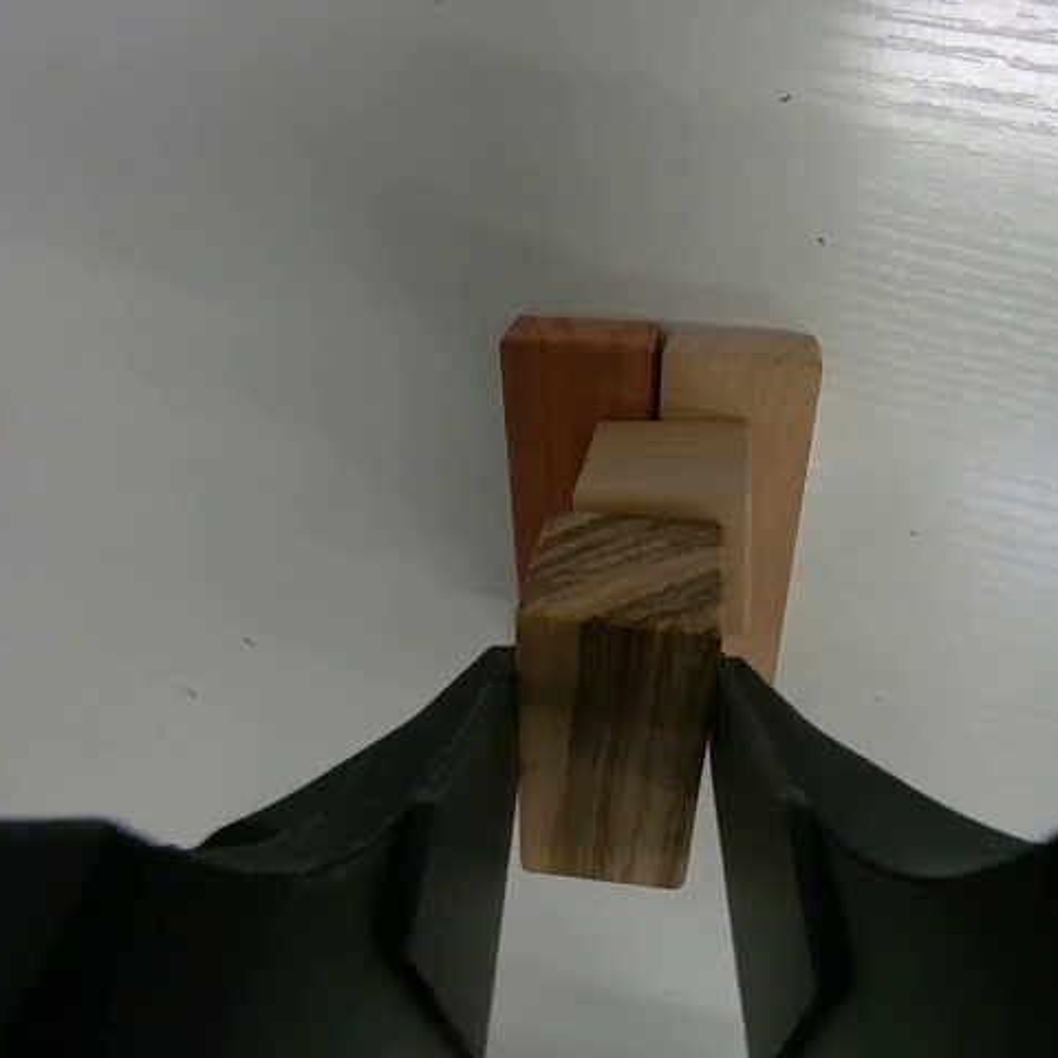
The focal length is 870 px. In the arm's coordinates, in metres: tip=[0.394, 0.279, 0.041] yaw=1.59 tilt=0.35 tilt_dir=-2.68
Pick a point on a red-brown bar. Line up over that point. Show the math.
Red-brown bar: pixel (578, 375)
Going straight down, the gripper lands at: (610, 665)
Error right in the picture ≈ -0.012 m
Error up in the picture ≈ 0.036 m
Picture right, in the arm's axes = (cos(yaw), sin(yaw)) = (cos(1.59), sin(1.59)) = (-0.019, 1.000)
Picture up, in the arm's axes = (-sin(yaw), cos(yaw)) = (-1.000, -0.019)
Move = error right × picture right + error up × picture up = -0.012 × (-0.019, 1.000) + 0.036 × (-1.000, -0.019) = (-0.036, -0.013) m
Target = tip + move = (0.394, 0.279) + (-0.036, -0.013) = (0.358, 0.266) m
Length of the move = √((-0.036)² + (-0.013)²) = 0.038 m
Lined up to begin with (within 0.02 m)? 0.038 ≥ 0.02, so no
